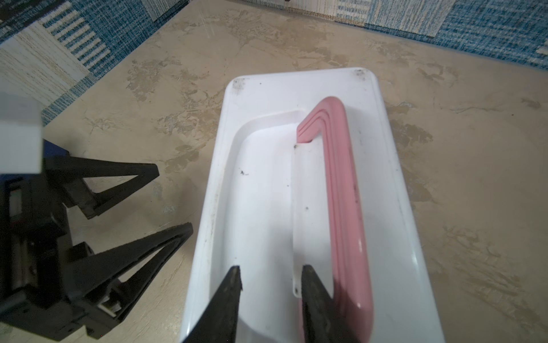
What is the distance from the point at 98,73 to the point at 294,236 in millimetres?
636

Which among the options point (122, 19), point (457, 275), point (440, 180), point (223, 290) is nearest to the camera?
point (223, 290)

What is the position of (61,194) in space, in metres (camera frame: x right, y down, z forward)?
(-0.179, 0.020, 0.164)

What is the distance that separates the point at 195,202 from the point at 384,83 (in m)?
0.35

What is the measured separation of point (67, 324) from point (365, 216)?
0.671 ft

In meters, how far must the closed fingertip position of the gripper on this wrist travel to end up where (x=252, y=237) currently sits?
0.04

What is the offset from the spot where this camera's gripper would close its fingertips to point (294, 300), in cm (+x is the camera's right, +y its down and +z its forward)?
(1.5, 2.1, 1.7)

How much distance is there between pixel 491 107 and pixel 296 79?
31.4 centimetres

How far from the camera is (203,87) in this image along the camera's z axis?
0.38 metres

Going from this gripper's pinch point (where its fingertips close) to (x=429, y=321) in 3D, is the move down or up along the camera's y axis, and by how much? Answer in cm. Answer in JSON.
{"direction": "down", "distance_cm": 2.1}

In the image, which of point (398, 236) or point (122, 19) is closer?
point (398, 236)

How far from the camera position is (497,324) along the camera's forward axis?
0.18m

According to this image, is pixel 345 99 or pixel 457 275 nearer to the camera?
pixel 345 99

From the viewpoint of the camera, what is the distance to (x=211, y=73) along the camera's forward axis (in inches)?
15.46

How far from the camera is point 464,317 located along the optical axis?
18.9cm

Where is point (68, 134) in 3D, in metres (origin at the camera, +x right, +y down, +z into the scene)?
(-0.393, -0.063, 0.373)

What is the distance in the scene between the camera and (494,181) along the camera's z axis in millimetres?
237

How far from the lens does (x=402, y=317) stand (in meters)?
0.10

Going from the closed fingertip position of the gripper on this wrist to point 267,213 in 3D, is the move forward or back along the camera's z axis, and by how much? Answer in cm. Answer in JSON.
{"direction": "forward", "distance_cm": 4.2}

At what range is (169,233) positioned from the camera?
0.15 metres

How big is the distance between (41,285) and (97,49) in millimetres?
557

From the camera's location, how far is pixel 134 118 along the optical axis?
367 mm

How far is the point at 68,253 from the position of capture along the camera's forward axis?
0.14 meters

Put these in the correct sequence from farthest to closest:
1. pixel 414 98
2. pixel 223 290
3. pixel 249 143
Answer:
pixel 414 98 > pixel 249 143 > pixel 223 290

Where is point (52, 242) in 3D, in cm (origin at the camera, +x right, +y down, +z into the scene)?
(-15.3, 4.8, 13.5)

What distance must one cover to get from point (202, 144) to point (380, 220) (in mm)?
279
